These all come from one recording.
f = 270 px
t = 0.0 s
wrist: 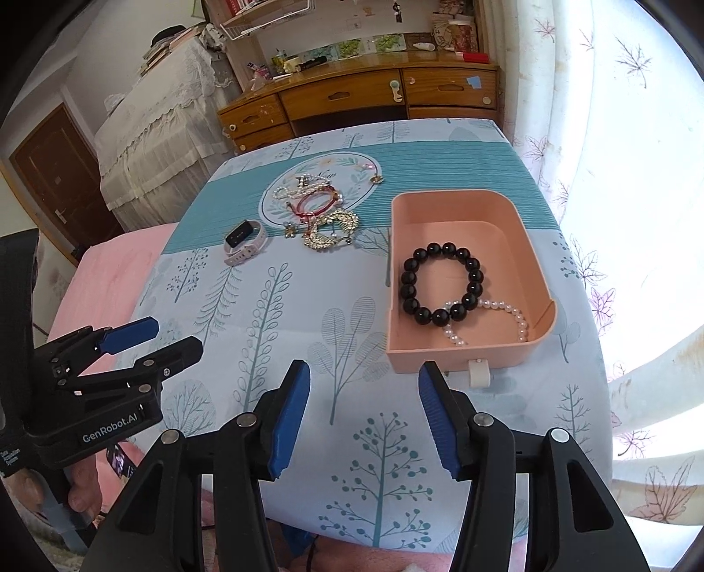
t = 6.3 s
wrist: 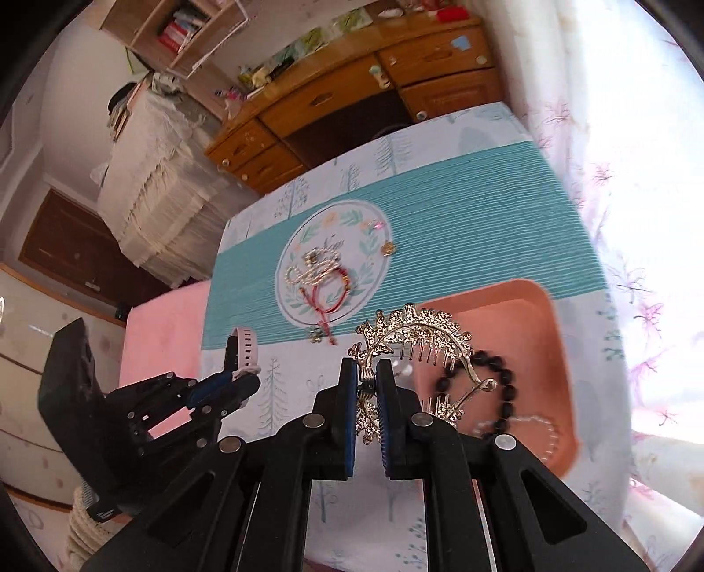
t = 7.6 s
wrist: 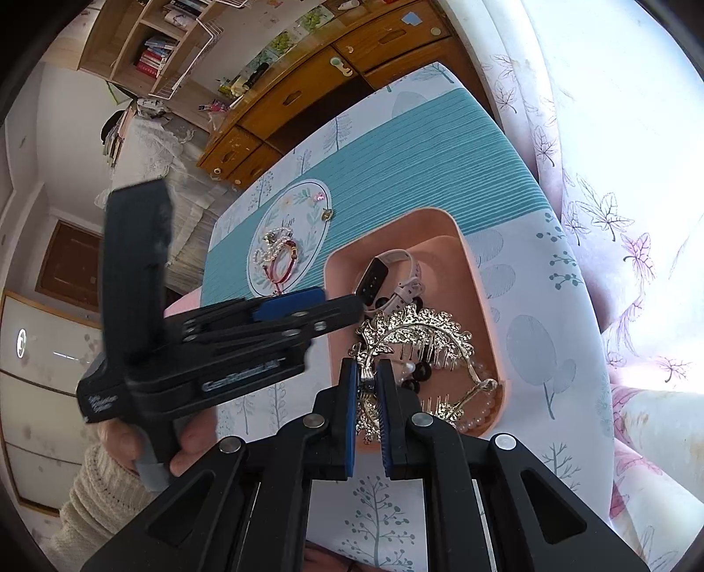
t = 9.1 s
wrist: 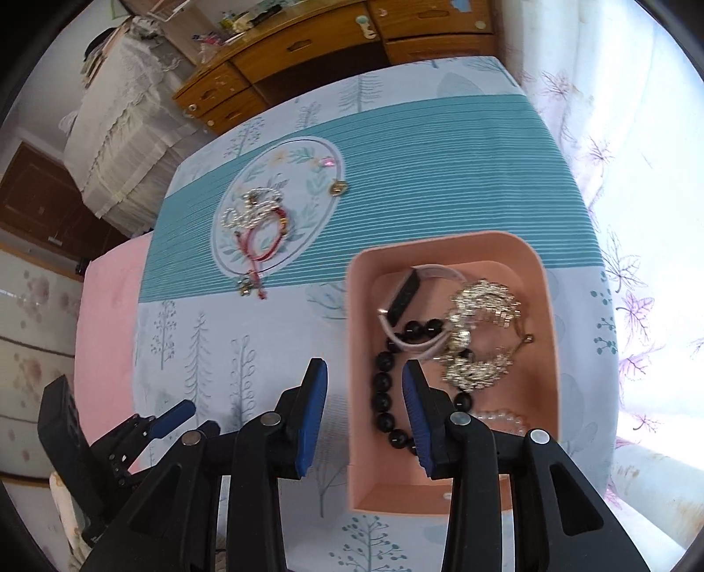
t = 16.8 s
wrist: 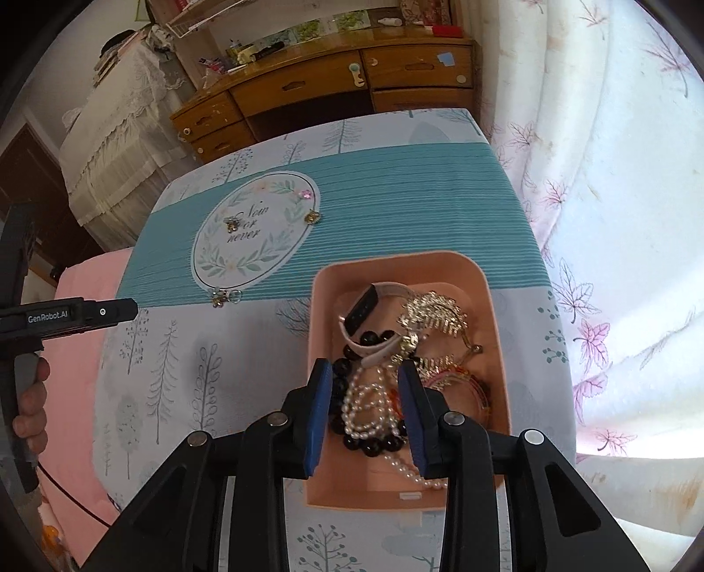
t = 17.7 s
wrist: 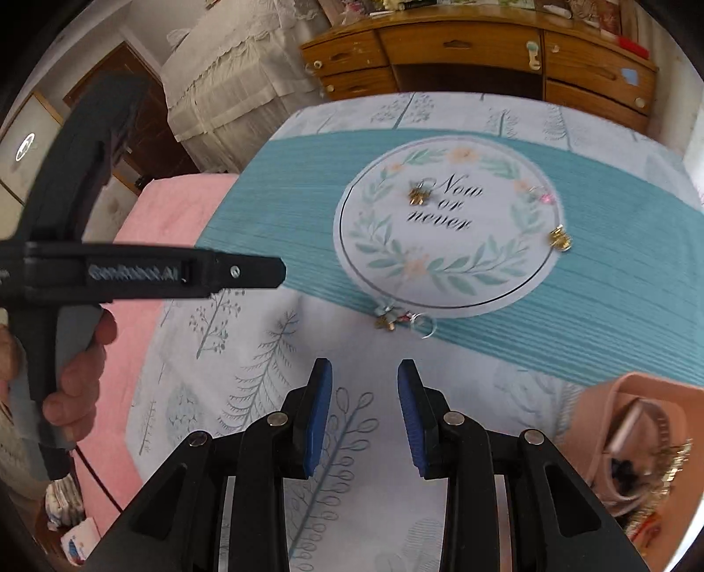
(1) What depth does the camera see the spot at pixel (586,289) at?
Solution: around 14.0 cm
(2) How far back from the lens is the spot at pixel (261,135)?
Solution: around 113.8 cm
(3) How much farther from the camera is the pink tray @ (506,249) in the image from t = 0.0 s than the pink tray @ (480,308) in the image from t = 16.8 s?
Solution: 6.8 cm
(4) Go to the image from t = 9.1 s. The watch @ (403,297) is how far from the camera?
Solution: around 18.9 cm
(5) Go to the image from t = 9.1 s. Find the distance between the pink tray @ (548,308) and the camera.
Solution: around 13.0 cm
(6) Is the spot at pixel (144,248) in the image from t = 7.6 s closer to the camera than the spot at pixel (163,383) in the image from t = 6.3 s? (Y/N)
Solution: Y
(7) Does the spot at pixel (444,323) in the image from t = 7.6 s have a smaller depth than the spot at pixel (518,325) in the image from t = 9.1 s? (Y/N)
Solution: Y
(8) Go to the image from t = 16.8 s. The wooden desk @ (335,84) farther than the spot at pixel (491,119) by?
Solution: around 16.8 cm
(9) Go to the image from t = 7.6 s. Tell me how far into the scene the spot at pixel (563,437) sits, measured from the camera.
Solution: around 13.4 cm
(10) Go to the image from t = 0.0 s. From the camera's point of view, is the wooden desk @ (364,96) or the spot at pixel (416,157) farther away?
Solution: the wooden desk @ (364,96)
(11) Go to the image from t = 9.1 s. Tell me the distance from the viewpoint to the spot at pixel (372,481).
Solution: around 16.7 cm
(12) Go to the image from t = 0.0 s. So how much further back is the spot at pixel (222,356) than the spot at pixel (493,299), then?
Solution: around 3.5 cm
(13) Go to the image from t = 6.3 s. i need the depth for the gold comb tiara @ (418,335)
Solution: around 13.2 cm
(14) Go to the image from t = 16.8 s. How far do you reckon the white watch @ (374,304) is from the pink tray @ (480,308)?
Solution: around 8.7 cm
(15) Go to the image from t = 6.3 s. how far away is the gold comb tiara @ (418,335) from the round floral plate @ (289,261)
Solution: around 34.3 cm
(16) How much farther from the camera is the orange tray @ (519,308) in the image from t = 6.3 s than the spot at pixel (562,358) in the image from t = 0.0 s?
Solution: 4.9 cm
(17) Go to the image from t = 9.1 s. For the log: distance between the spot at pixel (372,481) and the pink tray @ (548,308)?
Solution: around 16.7 cm
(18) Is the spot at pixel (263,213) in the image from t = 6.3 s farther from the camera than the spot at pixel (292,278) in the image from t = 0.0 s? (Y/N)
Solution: Y
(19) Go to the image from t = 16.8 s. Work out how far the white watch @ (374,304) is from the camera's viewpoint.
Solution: around 22.6 cm
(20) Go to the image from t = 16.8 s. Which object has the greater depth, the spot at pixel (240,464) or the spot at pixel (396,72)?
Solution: the spot at pixel (396,72)
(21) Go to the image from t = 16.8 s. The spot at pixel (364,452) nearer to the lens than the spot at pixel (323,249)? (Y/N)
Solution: Y
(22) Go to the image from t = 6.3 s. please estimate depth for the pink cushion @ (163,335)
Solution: around 94.9 cm
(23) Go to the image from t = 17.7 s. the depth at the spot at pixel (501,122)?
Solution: around 22.7 cm
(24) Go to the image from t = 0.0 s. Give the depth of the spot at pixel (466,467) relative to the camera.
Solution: around 6.2 cm
